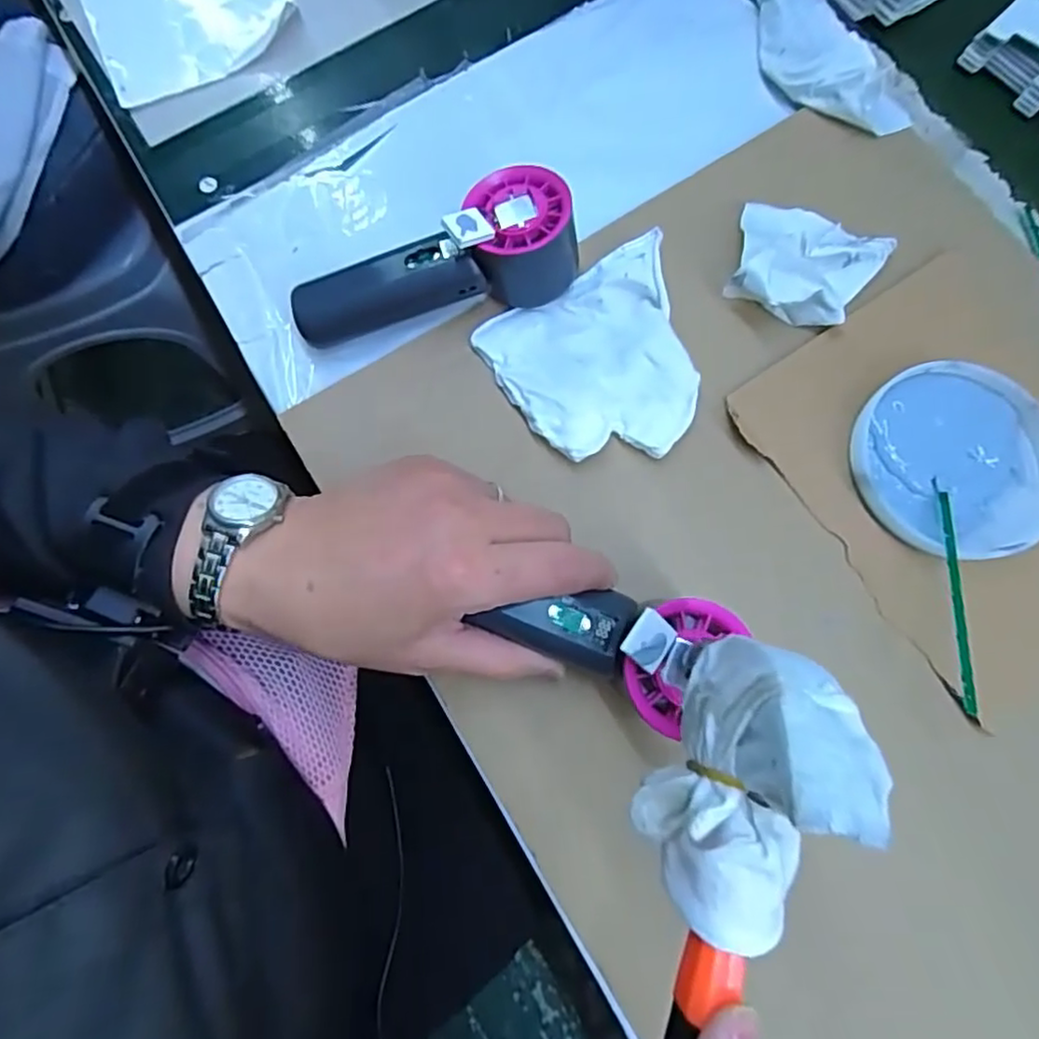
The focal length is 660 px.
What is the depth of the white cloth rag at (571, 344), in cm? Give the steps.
Edges: (470, 343), (662, 236)
True span ≈ 11.8 cm
Span in the image = √((662 - 470)² + (343 - 236)²) = 220 px
Depth = focal length · true span / span in the image = 660 · 11.8 / 220 = 35.4 cm
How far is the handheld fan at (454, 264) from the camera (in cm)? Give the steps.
Edges: (292, 290), (577, 236)
True span ≈ 15.6 cm
Span in the image = √((577 - 292)² + (290 - 236)²) = 290 px
Depth = focal length · true span / span in the image = 660 · 15.6 / 290 = 35.5 cm
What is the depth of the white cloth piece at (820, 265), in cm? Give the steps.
Edges: (739, 217), (885, 264)
True span ≈ 8.4 cm
Span in the image = √((885 - 739)² + (264 - 217)²) = 153 px
Depth = focal length · true span / span in the image = 660 · 8.4 / 153 = 36.2 cm
